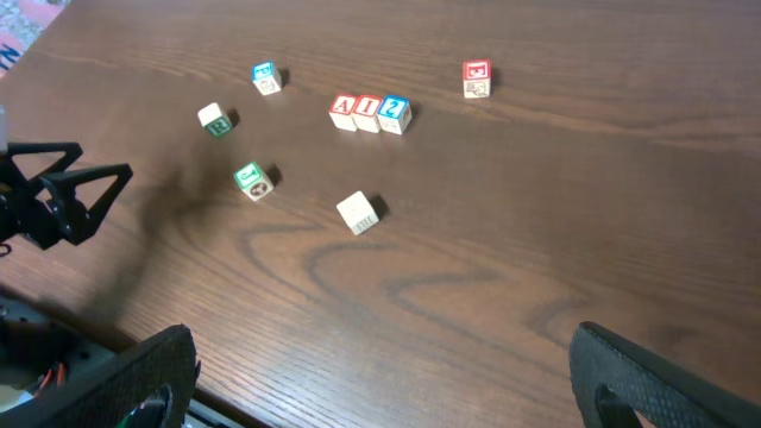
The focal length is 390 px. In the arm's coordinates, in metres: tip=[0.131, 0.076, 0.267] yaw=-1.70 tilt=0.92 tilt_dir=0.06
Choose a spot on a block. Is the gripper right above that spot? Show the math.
Block: at (354, 208)
Spot straight below the gripper: (455, 391)
Error right in the image ≈ -0.087 m
Error up in the image ≈ 0.175 m
Image right, in the arm's axes = (cos(yaw), sin(yaw)) = (cos(-1.70), sin(-1.70)) = (-0.129, -0.992)
Image up, in the arm's axes = (-sin(yaw), cos(yaw)) = (0.992, -0.129)
Move = error right × image right + error up × image up = -0.087 × (-0.129, -0.992) + 0.175 × (0.992, -0.129) = (0.185, 0.064) m
New position = tip + move = (0.131, 0.076) + (0.185, 0.064) = (0.316, 0.140) m
Length of the move = √(0.185² + 0.064²) = 0.196 m
Lined up (within 0.02 m)? 0.196 ≥ 0.02, so no
